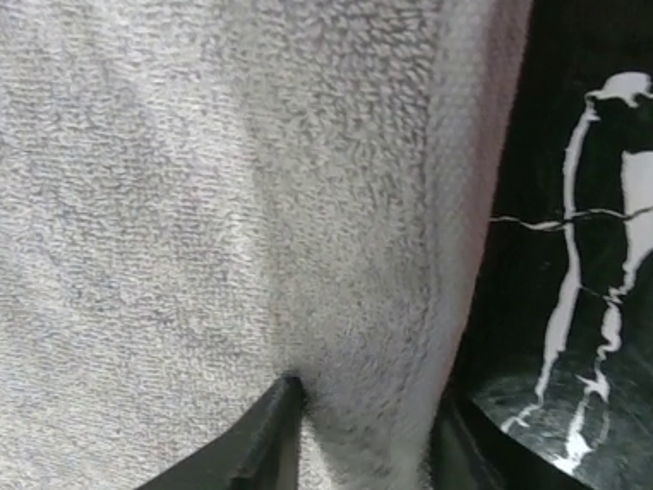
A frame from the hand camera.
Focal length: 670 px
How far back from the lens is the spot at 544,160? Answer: approx. 4.7 in
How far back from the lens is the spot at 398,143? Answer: approx. 4.5 in
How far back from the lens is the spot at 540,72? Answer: approx. 4.5 in
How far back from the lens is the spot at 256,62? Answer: approx. 4.7 in
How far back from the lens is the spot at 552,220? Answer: approx. 4.8 in
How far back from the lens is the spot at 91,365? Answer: approx. 6.4 in
